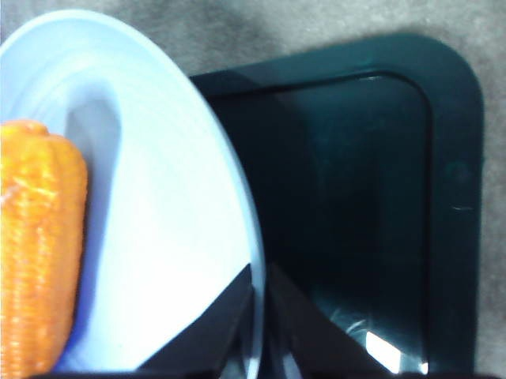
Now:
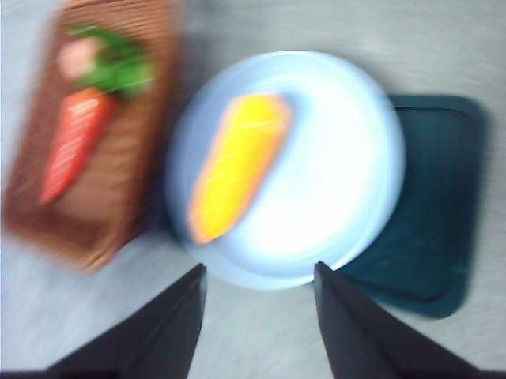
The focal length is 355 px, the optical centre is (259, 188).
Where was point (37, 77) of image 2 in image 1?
out of view
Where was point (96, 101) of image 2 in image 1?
out of view
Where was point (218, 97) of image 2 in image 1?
hidden
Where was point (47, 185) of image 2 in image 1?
out of view
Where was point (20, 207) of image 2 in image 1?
out of view
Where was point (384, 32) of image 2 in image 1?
out of view
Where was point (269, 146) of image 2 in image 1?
[61, 220]
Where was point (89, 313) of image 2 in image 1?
out of view
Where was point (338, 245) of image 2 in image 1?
out of view
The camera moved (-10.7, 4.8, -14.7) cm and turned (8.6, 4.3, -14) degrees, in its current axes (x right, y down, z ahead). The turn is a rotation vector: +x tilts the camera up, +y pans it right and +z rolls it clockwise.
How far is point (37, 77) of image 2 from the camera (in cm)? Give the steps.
Match in image 1: out of view, so can't triangulate
Estimated depth ≈ 41.5 cm
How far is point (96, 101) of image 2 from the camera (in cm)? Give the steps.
Match in image 1: out of view, so can't triangulate
Estimated depth ≈ 38.9 cm
